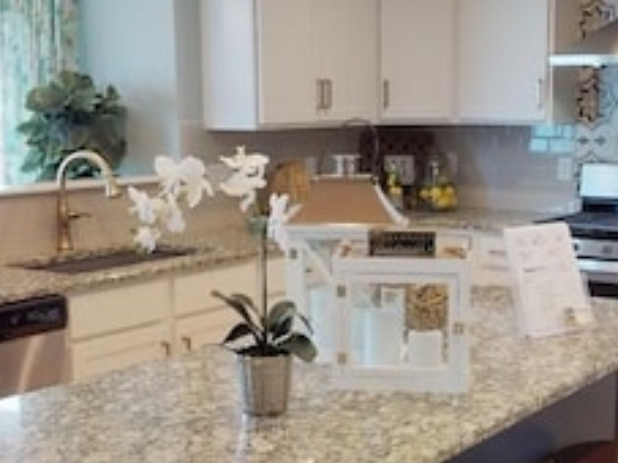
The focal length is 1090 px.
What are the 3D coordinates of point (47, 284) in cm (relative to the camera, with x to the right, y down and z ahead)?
(-87, 18, 371)

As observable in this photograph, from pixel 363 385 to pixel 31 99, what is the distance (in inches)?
117

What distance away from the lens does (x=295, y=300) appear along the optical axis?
2355 millimetres

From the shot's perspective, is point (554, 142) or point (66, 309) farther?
point (554, 142)

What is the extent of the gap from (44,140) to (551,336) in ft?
9.35

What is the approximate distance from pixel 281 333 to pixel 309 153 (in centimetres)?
351

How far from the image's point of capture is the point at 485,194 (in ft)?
18.9

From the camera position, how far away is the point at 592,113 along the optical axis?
536cm

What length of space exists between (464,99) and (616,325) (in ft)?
8.82

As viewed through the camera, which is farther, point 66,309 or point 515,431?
point 66,309

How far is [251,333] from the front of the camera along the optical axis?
2.13 meters

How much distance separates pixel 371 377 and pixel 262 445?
0.40 meters

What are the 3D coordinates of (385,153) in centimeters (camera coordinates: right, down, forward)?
(42, -42, 592)

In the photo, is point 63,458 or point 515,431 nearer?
point 63,458

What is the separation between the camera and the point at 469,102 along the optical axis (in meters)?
5.38

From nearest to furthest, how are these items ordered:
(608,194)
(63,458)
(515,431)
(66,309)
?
(63,458) < (515,431) < (66,309) < (608,194)

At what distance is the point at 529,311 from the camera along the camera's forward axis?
274 cm

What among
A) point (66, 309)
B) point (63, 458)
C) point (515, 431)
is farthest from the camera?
point (66, 309)

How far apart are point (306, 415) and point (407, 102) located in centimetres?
349

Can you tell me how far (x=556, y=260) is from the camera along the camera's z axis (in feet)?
9.22

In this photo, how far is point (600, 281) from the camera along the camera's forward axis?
4.72 metres

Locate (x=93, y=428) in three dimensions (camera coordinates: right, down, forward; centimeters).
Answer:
(-41, 38, 208)

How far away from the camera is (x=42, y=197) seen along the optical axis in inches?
172
